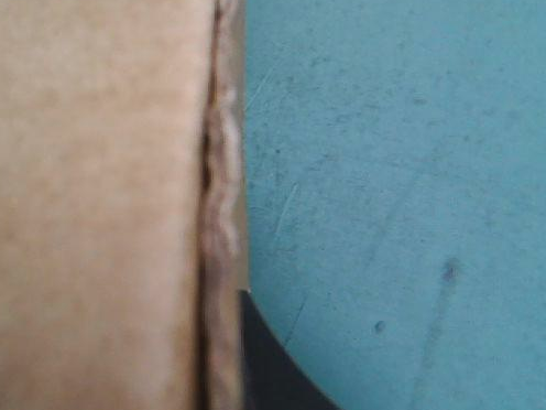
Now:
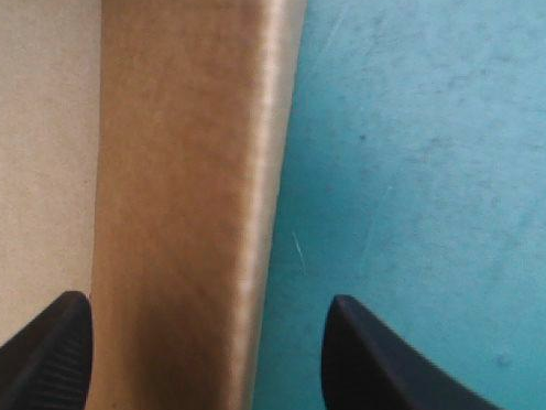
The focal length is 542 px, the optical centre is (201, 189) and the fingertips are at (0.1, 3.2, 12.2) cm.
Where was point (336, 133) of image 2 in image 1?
[260, 147]
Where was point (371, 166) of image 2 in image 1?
[283, 171]
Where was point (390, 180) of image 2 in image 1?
[295, 181]
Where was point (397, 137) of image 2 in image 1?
[301, 152]
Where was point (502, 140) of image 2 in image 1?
[371, 158]
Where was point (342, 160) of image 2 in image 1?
[264, 166]
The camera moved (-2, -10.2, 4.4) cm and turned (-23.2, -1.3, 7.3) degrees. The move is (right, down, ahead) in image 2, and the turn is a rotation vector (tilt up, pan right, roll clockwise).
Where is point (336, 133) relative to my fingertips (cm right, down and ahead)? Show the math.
In image 1: (260, 147)
Lens distortion: small
Without the rotation = (260, 147) rotated by (23.2, 1.3, -7.3) degrees = (259, -104)
Parallax in y = -104 - 133 = -237 px
Pixels from centre = -104 - 189 = -293 px
Depth = (focal length * move down - pixels from centre * move ahead) / parallax = (542 * (-10.2) - (-293) * 4.4) / (-237) = (-5528.4 - (-1289.2)) / (-237) = -4239.2 / (-237) = 17.9 cm
Right of the camera = (x - centre x) * depth / focal length = (336 - 201) * 17.9 / 542 = 4.5 cm
Down from the camera = (y - centre y) * depth / focal length = (133 - 189) * 17.9 / 542 = -1.8 cm
From the fingertips = (right, down, depth) - fingertips = (4.5, -1.8, 17.9) - (0.1, 3.2, 12.2) = (4.4, -5.0, 5.7) cm
Is that point where the fingertips would close? no
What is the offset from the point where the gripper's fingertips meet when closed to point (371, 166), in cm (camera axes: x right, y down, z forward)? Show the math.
In image 1: (283, 171)
Lens distortion: small
Without the rotation = (283, 171) rotated by (23.2, 1.3, -7.3) degrees = (287, -78)
Parallax in y = -78 - 166 = -244 px
Pixels from centre = -78 - 189 = -267 px
Depth = (focal length * move down - pixels from centre * move ahead) / parallax = (542 * (-10.2) - (-267) * 4.4) / (-244) = (-5528.4 - (-1174.8)) / (-244) = -4353.6 / (-244) = 17.8 cm
Right of the camera = (x - centre x) * depth / focal length = (371 - 201) * 17.8 / 542 = 5.6 cm
Down from the camera = (y - centre y) * depth / focal length = (166 - 189) * 17.8 / 542 = -0.8 cm
From the fingertips = (right, down, depth) - fingertips = (5.6, -0.8, 17.8) - (0.1, 3.2, 12.2) = (5.5, -4.0, 5.6) cm
Is that point where the fingertips would close? no
